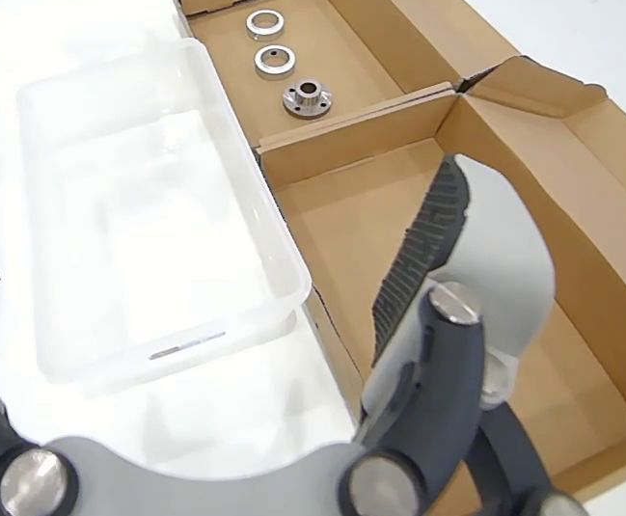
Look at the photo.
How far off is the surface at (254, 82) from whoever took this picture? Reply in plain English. In camera coordinates, the surface at (254, 82) has a depth of 54.0 cm.
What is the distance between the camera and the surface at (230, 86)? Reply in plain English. From the look of it, the surface at (230, 86) is 53.5 cm from the camera.
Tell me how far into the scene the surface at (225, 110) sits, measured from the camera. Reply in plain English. In this image, the depth of the surface at (225, 110) is roughly 40.0 cm.
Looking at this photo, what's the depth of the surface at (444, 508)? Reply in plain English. Along the camera's viewing axis, the surface at (444, 508) is 37.8 cm out.
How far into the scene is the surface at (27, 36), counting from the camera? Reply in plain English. The surface at (27, 36) is at a depth of 55.3 cm.
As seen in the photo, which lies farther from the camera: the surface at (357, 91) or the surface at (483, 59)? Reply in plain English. Of the surface at (357, 91) and the surface at (483, 59), the one farther from the camera is the surface at (483, 59).
